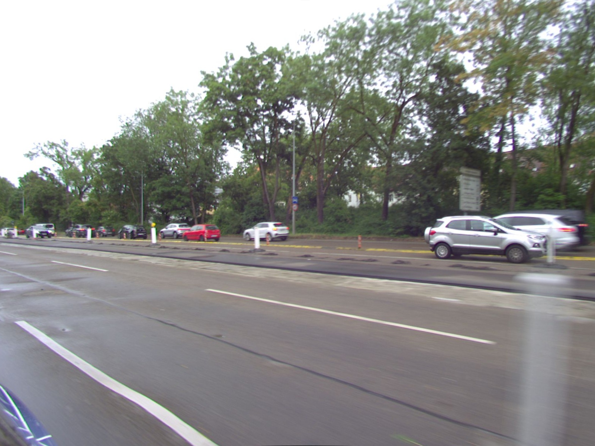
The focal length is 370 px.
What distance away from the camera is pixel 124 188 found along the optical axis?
54.0 metres

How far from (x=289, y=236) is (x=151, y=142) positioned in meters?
25.9

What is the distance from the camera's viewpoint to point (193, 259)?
53.3 feet

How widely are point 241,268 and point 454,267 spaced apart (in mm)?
6873

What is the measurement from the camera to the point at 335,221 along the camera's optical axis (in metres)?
31.7

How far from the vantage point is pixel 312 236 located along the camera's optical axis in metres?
30.5

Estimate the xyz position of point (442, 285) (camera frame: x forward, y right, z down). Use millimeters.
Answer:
(8544, 3377, 1414)

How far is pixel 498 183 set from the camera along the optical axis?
23239mm

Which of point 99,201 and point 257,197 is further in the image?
point 99,201

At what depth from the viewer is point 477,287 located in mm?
8257

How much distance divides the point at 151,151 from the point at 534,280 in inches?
1728

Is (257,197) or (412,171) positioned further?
(257,197)

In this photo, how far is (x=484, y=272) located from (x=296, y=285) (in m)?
23.1

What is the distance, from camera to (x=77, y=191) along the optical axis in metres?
72.3

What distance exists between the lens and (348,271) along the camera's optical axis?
11.0 metres

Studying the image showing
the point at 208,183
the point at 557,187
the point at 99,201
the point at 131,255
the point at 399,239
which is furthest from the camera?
the point at 99,201

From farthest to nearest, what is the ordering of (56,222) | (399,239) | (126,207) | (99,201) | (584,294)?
(56,222), (99,201), (126,207), (399,239), (584,294)

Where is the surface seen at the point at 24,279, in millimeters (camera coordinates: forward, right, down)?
(10835, -7789, 1565)

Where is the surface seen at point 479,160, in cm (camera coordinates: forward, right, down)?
(2450, 1221, -407)

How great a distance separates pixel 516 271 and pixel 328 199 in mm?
26849

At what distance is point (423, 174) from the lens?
82.9 feet

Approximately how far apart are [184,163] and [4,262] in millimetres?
33654

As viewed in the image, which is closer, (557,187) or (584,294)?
(584,294)
